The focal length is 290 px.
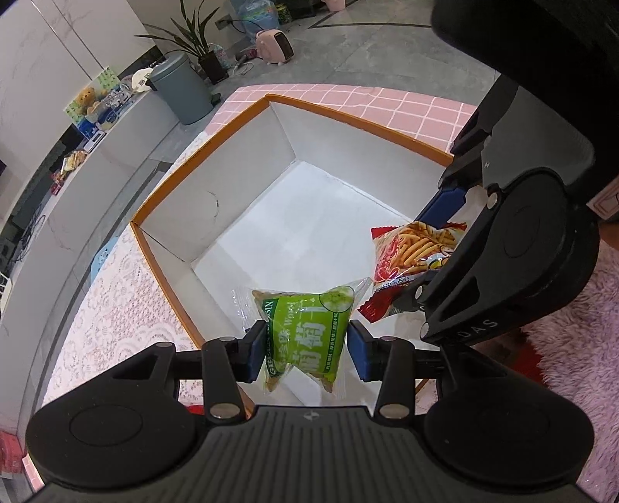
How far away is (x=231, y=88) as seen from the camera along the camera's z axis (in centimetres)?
144.6

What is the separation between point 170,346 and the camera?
88 mm

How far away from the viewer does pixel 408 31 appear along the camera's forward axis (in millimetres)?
1264

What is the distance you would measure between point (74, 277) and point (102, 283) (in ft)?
3.956

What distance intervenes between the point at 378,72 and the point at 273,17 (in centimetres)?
122.2

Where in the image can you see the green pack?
(306, 333)

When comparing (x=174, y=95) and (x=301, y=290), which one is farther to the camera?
(x=174, y=95)

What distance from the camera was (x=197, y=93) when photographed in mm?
1277

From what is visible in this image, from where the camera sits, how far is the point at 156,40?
1240 mm

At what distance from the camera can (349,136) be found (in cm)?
25.3

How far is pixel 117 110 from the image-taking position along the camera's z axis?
1.172 m

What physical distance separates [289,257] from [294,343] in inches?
6.63

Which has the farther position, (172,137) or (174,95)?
(172,137)

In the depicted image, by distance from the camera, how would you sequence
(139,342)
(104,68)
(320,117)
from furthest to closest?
1. (104,68)
2. (139,342)
3. (320,117)

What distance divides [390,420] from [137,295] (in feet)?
1.224

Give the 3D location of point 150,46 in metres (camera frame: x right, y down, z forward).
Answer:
(-1.008, -1.344, 1.239)

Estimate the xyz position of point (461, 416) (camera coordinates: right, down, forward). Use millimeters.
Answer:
(35, 36, 53)

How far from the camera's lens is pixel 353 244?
275mm
